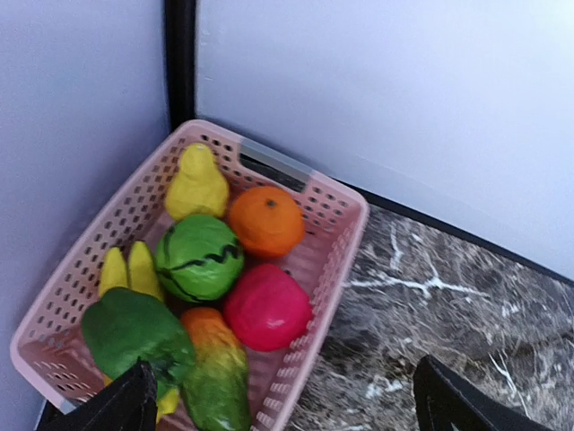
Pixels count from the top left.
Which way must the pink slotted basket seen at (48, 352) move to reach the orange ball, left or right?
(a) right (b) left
(a)
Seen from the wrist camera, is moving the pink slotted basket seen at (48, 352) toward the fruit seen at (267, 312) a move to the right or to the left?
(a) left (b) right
(b)
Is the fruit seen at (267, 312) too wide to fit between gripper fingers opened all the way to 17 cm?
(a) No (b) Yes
(a)
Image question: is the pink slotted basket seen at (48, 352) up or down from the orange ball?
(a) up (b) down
(b)
